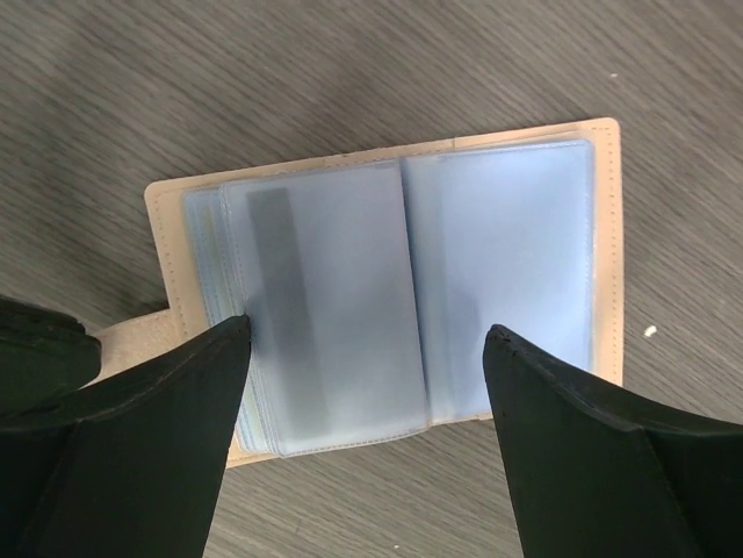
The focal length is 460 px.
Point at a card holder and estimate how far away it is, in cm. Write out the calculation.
Position in the image: (499, 233)
Edge pixels: (415, 291), (592, 270)
Size in the image = √((592 - 415)² + (291 - 270)²) = 178 px
Physical size ≈ 6.4 cm
Depth = focal length × physical size / size in the image = 460 × 6.4 / 178 = 16.5 cm
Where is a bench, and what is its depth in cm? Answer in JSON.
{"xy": [348, 70], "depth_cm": 14.5}
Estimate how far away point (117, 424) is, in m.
0.07
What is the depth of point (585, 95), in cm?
15.3
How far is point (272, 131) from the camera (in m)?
0.15
